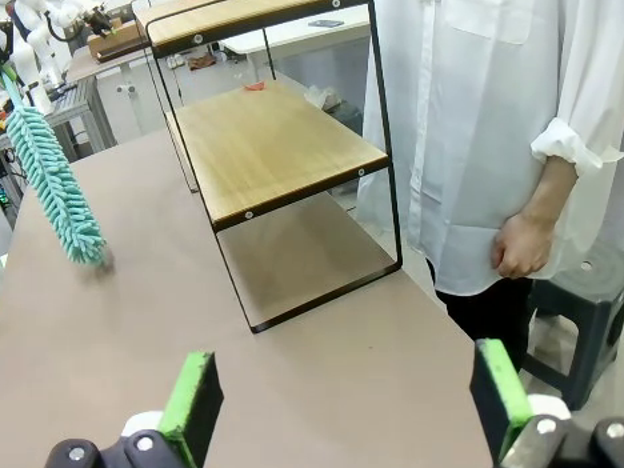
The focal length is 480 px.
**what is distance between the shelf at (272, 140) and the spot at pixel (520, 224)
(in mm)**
379 millimeters.

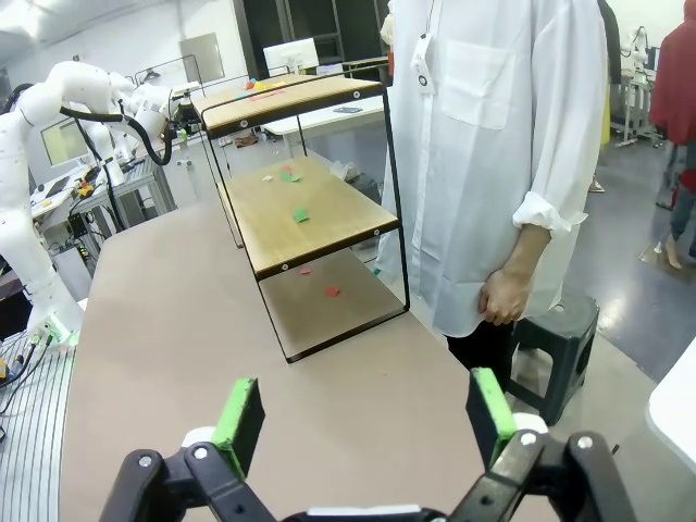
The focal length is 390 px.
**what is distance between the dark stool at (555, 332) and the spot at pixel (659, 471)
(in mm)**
645 millimeters.

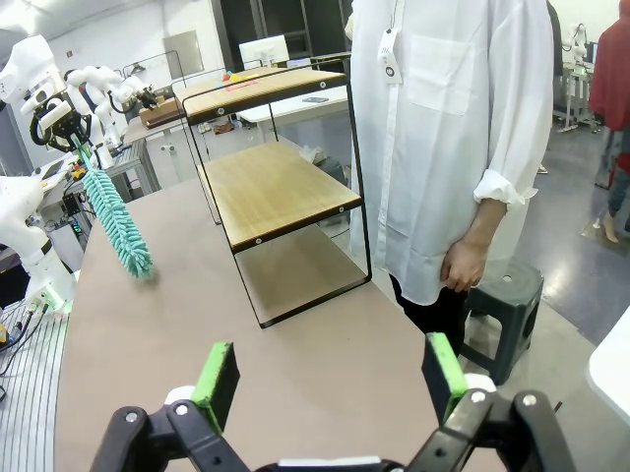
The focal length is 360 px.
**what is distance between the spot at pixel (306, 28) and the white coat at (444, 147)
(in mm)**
7222 millimeters.

